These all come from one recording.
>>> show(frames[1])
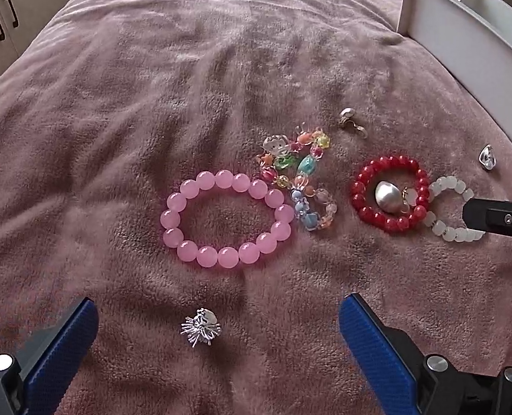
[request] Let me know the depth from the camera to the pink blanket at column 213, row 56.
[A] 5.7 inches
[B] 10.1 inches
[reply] [B] 10.1 inches
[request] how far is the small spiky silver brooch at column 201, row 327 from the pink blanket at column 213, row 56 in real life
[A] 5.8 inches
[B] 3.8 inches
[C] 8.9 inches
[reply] [C] 8.9 inches
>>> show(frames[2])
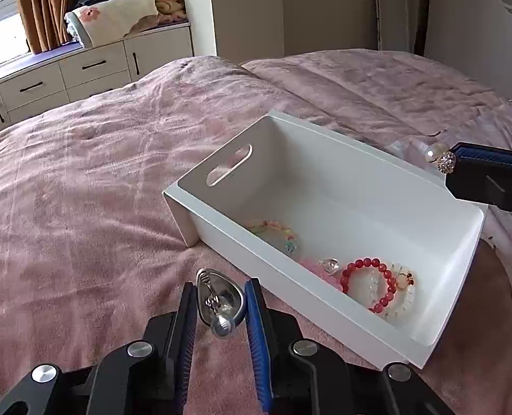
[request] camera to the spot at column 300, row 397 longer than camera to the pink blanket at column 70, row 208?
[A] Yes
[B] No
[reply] [B] No
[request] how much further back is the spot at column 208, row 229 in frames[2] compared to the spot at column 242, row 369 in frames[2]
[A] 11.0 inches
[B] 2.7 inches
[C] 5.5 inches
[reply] [B] 2.7 inches
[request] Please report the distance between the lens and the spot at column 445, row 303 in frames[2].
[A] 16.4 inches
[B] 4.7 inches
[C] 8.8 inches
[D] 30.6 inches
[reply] [C] 8.8 inches
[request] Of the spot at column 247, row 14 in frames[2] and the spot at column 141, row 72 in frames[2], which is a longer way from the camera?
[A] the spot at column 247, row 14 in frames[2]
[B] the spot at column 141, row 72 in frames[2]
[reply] [B] the spot at column 141, row 72 in frames[2]
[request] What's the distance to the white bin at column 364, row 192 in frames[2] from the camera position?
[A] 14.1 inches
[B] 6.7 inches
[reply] [A] 14.1 inches
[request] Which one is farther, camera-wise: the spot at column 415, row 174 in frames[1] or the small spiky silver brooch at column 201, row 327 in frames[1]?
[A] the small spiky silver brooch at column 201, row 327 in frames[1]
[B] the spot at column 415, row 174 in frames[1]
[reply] [B] the spot at column 415, row 174 in frames[1]
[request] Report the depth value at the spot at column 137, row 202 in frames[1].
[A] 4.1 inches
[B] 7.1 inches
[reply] [B] 7.1 inches
